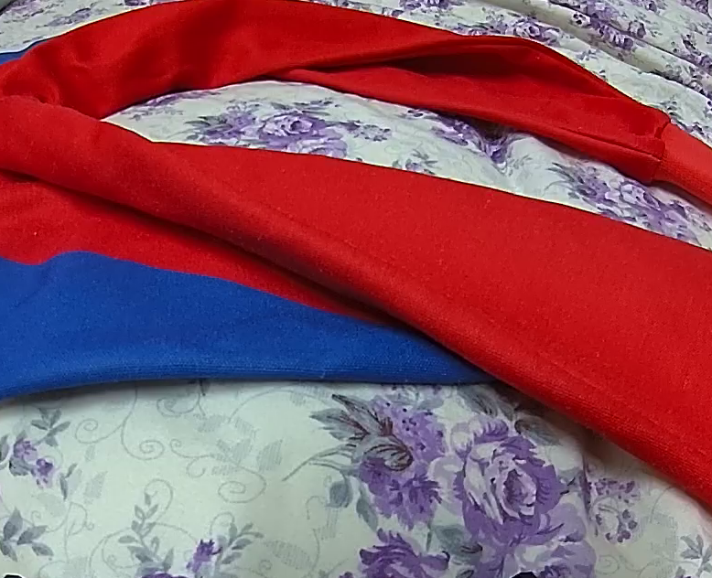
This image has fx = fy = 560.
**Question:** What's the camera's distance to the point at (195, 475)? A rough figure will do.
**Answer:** around 4 in

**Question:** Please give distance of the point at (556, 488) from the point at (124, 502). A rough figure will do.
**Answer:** around 4 in

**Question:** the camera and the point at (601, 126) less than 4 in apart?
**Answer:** no

